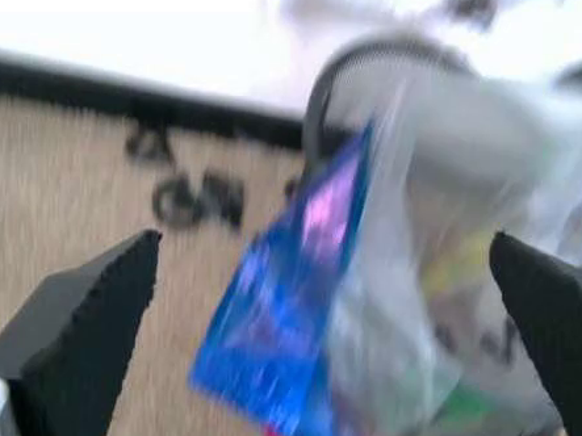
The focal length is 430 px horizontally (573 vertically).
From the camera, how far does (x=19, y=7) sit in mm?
452

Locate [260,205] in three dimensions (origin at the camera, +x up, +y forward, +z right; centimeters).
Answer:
(1.2, 59.9, -4.1)

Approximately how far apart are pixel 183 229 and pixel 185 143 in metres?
0.110

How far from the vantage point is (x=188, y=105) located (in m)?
0.550

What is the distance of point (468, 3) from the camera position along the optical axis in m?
0.467

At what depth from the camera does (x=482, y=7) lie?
463 millimetres

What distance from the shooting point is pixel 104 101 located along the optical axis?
0.530 m

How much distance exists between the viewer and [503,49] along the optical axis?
47.4cm

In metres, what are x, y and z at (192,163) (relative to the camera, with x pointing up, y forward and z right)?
(0.056, 0.594, -0.136)

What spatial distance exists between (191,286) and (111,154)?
7.08 inches

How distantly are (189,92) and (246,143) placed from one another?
9.5 centimetres

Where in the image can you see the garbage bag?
[396, 309]

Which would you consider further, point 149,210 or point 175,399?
point 149,210

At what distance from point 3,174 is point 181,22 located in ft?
0.826

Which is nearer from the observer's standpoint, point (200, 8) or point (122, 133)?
point (200, 8)

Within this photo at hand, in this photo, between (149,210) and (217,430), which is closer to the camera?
(217,430)

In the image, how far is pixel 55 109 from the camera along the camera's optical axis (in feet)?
1.811

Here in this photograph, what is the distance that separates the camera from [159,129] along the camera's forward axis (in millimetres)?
581
